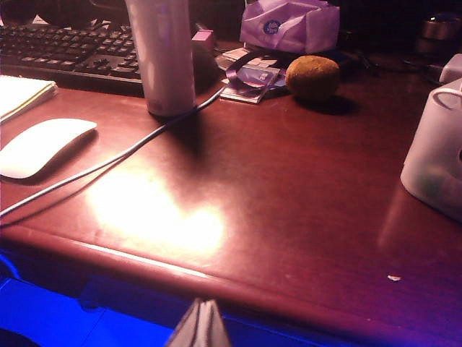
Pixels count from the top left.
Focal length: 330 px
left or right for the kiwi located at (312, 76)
right
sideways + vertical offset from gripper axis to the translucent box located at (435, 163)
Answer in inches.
right: 6.5 inches and down: 1.5 inches
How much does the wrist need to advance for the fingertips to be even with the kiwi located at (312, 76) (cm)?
36.2 centimeters
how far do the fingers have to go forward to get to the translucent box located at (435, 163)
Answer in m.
0.168 meters
